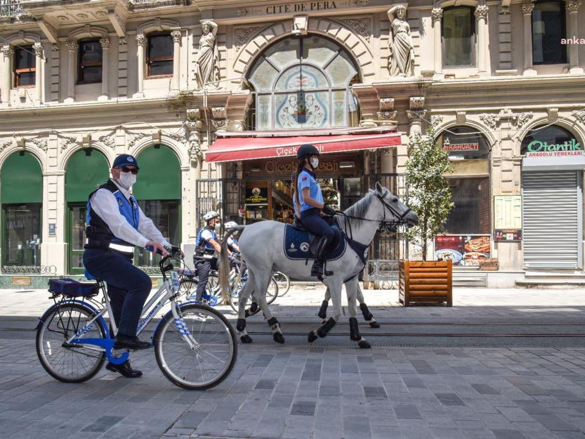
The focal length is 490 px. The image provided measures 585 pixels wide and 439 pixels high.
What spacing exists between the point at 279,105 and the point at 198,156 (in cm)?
328

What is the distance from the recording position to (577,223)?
597 inches

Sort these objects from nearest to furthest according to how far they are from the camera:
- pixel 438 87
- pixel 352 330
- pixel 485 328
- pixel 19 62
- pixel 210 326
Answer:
pixel 210 326, pixel 352 330, pixel 485 328, pixel 438 87, pixel 19 62

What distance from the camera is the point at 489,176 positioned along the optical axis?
15.4m

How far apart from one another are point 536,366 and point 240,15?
48.9ft

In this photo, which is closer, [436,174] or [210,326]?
[210,326]

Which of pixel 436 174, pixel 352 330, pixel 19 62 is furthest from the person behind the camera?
pixel 19 62

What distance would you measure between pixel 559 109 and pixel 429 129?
602 centimetres

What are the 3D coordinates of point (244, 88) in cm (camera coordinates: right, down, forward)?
(-166, -452, 1704)

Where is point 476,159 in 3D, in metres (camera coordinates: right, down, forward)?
(5.82, -1.91, 15.57)

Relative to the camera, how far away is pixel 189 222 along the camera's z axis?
16.7m

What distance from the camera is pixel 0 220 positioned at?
1810cm

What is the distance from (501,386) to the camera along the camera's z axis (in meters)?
4.42

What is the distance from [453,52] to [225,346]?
14576 mm

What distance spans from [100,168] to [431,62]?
39.1 ft

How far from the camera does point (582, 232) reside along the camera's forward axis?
15104mm

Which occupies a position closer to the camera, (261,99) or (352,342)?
(352,342)

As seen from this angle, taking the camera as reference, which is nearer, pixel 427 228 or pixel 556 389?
pixel 556 389

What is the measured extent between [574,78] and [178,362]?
1515 centimetres

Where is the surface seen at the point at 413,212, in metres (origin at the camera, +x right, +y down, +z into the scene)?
(1.73, -0.10, 7.07)

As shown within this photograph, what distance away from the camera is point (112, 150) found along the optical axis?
17458mm

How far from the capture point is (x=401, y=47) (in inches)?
612

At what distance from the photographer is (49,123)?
17967 millimetres
